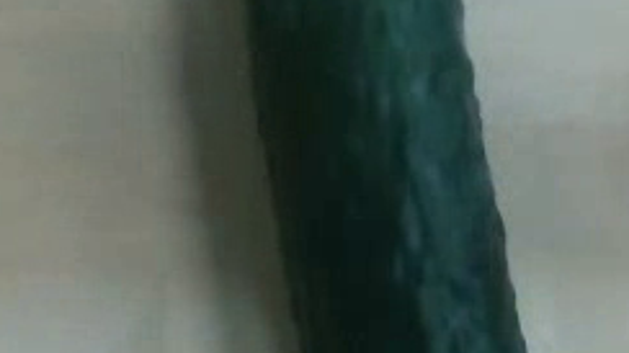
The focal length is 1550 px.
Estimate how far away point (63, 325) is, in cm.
28.4
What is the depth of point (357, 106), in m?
0.257
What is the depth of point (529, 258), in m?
0.296
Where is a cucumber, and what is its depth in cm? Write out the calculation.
Location: (369, 119)
Endpoints: (291, 278), (504, 239)
Size in pixels = √((504 - 291)² + (278 - 239)²) = 217 px
Real size ≈ 3.7 cm
Depth = focal length × real size / size in pixels = 1550 × 3.7 / 217 = 26.4 cm
